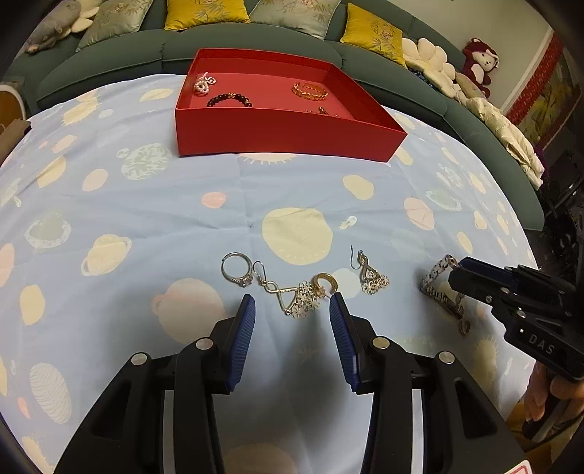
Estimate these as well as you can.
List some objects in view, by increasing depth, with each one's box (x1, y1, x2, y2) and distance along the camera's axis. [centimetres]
- silver ring: [221, 252, 253, 287]; 14.0 cm
- gold ring: [311, 273, 338, 297]; 15.0 cm
- dangling flower earring: [351, 245, 390, 295]; 16.4 cm
- black beaded bracelet: [207, 93, 253, 107]; 24.2 cm
- red box: [175, 48, 407, 162]; 24.4 cm
- gold bracelet: [292, 83, 328, 101]; 31.5 cm

